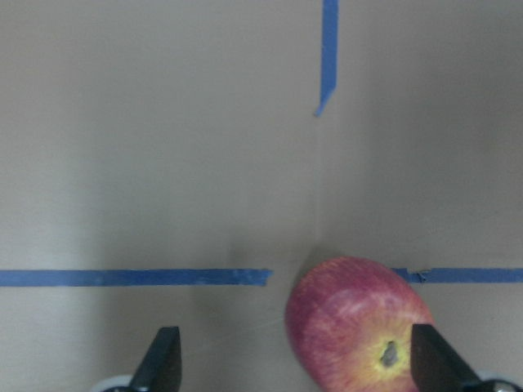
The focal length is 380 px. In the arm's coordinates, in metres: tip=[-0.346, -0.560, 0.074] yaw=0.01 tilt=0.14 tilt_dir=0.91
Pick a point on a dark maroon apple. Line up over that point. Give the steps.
Dark maroon apple: at (351, 312)
Where the gripper would land: (274, 289)
Gap right in the picture ≈ 0.030 m
Gap up in the picture ≈ 0.004 m
Picture right, in the arm's axes = (cos(yaw), sin(yaw)) = (cos(0.01), sin(0.01)) = (1.000, 0.010)
Picture up, in the arm's axes = (-sin(yaw), cos(yaw)) = (-0.010, 1.000)
Move = gap right × picture right + gap up × picture up = 0.030 × (1.000, 0.010) + 0.004 × (-0.010, 1.000) = (0.030, 0.004) m
Goal = tip + move = (-0.346, -0.560) + (0.030, 0.004) = (-0.316, -0.556) m
Distance to move = √(0.030² + 0.004²) = 0.030 m
Lined up before moving (within 0.02 m)? 0.030 ≥ 0.02, so no
